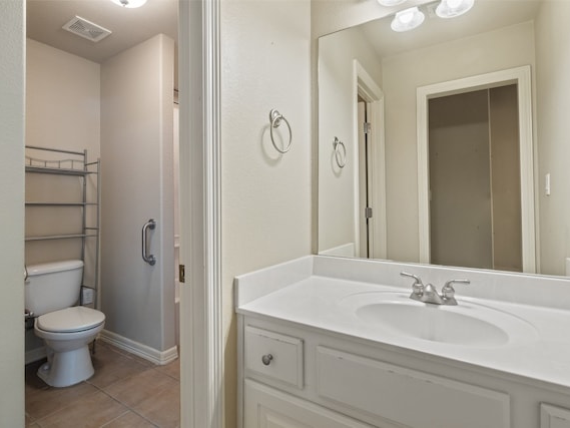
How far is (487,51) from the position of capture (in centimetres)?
119

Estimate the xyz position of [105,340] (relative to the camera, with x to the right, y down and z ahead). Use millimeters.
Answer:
(-1478, 1041, 2566)

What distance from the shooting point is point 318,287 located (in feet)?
4.23

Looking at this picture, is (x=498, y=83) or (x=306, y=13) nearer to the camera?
(x=498, y=83)

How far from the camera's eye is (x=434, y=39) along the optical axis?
128cm

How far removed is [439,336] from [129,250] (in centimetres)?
221

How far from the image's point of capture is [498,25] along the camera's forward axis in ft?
3.82

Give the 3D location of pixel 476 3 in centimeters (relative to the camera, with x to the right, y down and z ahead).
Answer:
(74, -81, 119)

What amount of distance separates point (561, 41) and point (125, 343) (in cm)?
305

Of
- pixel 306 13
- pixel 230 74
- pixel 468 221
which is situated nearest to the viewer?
pixel 230 74

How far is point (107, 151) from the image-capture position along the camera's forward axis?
2.60 metres

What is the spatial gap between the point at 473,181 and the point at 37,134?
285cm

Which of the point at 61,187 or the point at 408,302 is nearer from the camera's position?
the point at 408,302

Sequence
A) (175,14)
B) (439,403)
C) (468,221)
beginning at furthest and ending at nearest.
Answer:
1. (175,14)
2. (468,221)
3. (439,403)

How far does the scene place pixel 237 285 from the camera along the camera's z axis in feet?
3.43

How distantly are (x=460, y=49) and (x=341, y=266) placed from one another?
3.33 feet

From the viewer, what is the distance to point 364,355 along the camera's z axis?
2.64 ft

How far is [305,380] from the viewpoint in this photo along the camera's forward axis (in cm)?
89

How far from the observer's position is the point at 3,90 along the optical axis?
0.83 meters

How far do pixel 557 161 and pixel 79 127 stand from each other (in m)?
3.05

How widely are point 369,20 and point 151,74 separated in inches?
64.6

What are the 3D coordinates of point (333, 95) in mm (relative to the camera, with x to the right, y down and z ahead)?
(237, -583, 1530)
